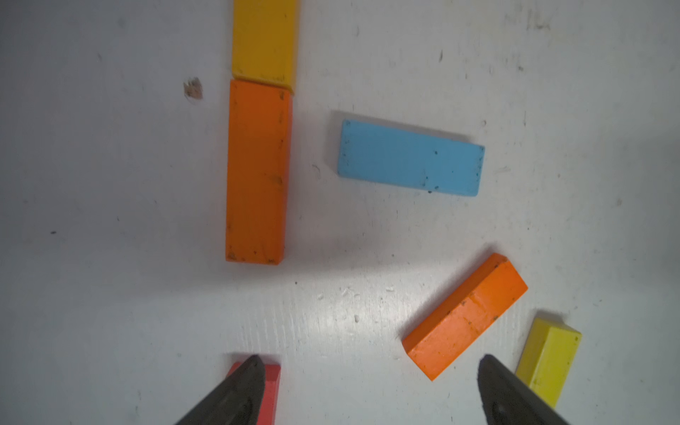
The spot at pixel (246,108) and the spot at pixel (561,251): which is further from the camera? spot at pixel (561,251)
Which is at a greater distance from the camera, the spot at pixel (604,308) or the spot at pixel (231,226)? spot at pixel (604,308)
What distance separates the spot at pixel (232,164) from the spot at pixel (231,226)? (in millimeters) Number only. 32
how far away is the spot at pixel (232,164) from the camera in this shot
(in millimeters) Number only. 126
